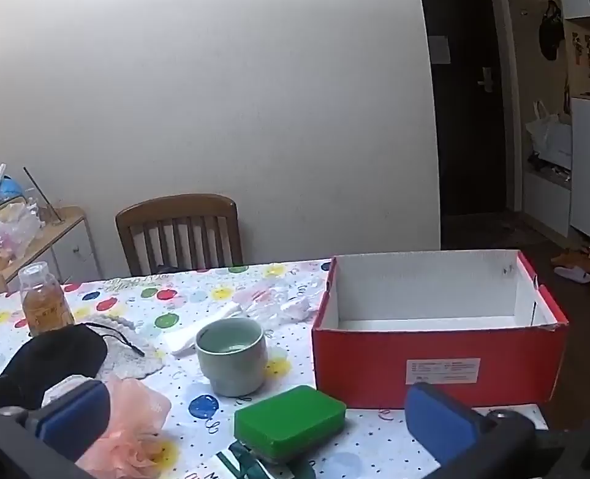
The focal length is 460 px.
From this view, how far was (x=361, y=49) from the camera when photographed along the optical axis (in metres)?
1.41

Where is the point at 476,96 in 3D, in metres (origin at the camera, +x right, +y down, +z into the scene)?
(1.298, -1.031, 2.959)

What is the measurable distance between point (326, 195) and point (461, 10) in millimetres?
2167

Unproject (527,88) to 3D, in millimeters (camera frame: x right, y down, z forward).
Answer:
(1635, -1083, 2790)

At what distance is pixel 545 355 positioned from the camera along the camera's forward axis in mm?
417

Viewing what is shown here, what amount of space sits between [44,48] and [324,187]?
111.1cm

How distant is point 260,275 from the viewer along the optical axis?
877 millimetres

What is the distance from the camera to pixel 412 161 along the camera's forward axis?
60.70 inches

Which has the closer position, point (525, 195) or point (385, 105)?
point (385, 105)

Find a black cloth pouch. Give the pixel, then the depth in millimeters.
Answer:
(56, 358), 529 millimeters

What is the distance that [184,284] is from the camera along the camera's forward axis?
2.878ft

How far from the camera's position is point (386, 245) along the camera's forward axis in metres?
1.63

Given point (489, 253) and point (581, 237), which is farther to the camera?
point (581, 237)

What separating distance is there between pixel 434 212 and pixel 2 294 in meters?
1.40

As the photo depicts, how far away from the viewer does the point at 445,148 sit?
10.060 ft

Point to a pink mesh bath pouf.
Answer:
[128, 430]

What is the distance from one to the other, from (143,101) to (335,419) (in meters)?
1.30

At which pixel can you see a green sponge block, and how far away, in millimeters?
(288, 419), 425 millimeters

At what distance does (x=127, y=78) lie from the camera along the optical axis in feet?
4.56

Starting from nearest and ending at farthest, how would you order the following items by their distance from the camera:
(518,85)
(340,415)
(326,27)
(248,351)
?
(340,415) → (248,351) → (326,27) → (518,85)

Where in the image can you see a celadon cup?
[231,354]
